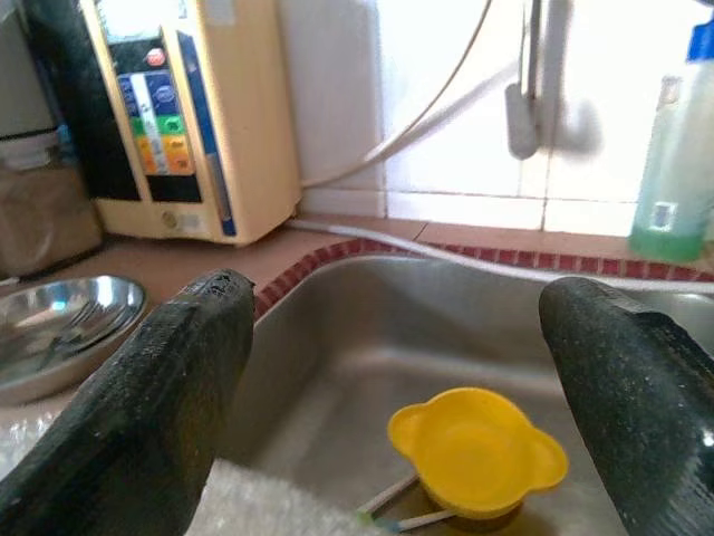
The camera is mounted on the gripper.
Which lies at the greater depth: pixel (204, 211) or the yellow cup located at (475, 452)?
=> pixel (204, 211)
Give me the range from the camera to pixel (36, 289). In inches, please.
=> 15.8 inches
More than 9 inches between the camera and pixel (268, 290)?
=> yes
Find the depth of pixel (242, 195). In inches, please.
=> 18.5 inches
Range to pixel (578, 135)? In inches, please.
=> 18.3 inches
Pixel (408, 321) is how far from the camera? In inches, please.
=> 20.8 inches
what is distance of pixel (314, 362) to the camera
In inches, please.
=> 20.1 inches
